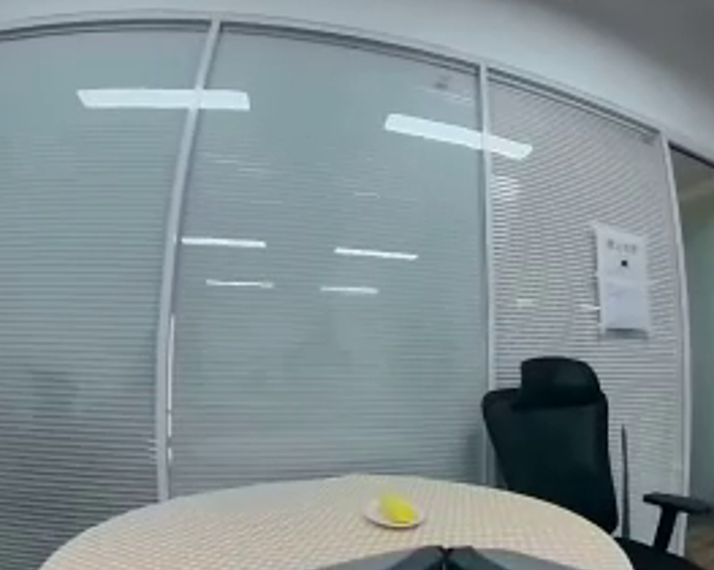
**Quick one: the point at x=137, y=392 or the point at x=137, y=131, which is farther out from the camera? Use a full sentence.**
Of the pair the point at x=137, y=131 and the point at x=137, y=392, the one farther out is the point at x=137, y=131.

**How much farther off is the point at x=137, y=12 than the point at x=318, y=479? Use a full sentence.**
The front-to-back separation from the point at x=318, y=479 back to the point at x=137, y=12 is 0.35 m.

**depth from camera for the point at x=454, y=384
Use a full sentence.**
Along the camera's viewing axis, the point at x=454, y=384 is 1.34 m out.

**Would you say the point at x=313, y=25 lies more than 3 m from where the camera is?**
no

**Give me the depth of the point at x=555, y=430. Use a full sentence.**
The z-distance from the camera to the point at x=555, y=430 is 1.20 m.

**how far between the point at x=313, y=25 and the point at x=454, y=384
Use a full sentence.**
The vector from the point at x=313, y=25 to the point at x=454, y=384 has a length of 1.47 m.

